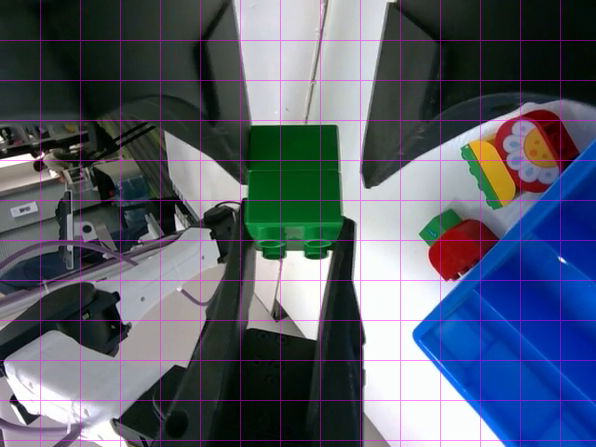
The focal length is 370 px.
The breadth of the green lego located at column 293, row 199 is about 31 mm.
